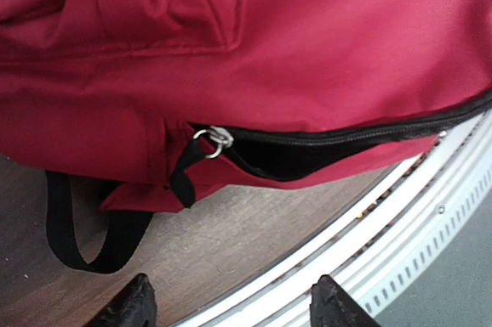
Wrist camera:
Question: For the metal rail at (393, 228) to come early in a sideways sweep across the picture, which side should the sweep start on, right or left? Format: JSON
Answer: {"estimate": "right"}

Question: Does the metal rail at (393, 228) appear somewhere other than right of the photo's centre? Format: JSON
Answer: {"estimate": "no"}

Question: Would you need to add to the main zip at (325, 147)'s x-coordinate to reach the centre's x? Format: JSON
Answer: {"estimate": "no"}

